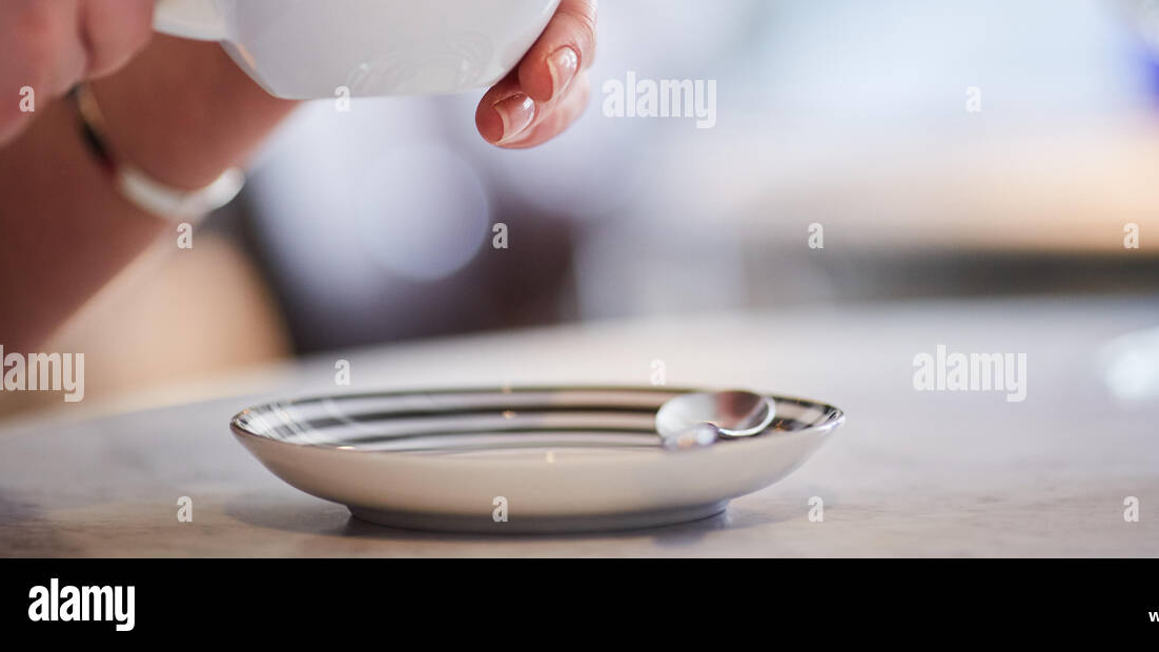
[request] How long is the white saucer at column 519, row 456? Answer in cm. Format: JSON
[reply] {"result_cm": 13.8}
